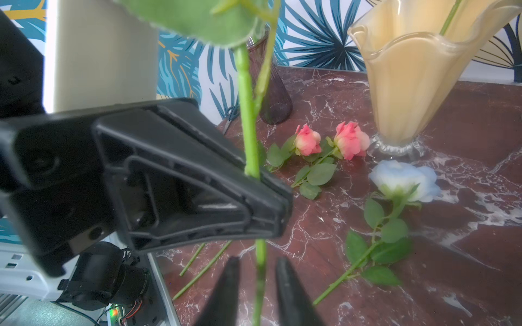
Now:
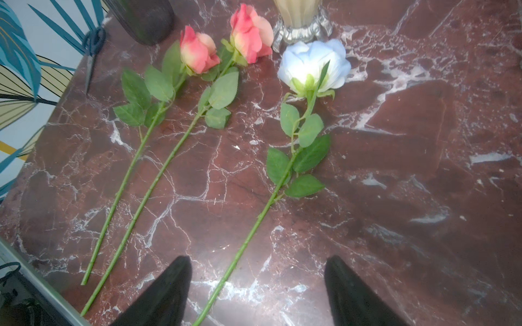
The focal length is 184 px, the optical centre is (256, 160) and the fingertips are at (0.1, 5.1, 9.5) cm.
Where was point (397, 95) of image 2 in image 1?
[492, 229]
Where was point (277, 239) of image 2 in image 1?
[344, 314]
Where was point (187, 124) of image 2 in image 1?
[285, 186]
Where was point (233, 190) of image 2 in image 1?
[310, 253]
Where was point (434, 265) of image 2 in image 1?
out of view
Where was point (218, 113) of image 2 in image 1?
[311, 187]
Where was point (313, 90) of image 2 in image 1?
[400, 197]
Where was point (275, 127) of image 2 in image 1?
[358, 215]
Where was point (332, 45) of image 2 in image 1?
[424, 170]
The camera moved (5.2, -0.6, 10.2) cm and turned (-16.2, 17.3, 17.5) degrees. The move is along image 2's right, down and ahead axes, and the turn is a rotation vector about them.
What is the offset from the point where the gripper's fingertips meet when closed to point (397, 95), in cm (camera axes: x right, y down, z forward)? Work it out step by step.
Match in image 1: (492, 229)
Lens distortion: small, but non-square pixels can throw off triangulation
Depth ≈ 23.4 cm
Right of the camera ≈ 18.0 cm
Down from the camera ≈ -7.7 cm
Offset = (right, down, depth) − fingertips = (18.0, -7.7, 23.4) − (0.1, 5.1, 9.5) = (17.9, -12.8, 13.9) cm
Between the fingers? no
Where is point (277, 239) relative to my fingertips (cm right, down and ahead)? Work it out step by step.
Match in image 1: (344, 314)
Lens distortion: small, but non-square pixels can throw off triangulation
Depth ≈ 23.0 cm
Right of the camera ≈ 2.7 cm
Down from the camera ≈ 9.2 cm
Offset = (right, down, depth) − fingertips = (2.7, 9.2, 23.0) − (0.1, 5.1, 9.5) = (2.6, 4.1, 13.5) cm
Between the fingers? no
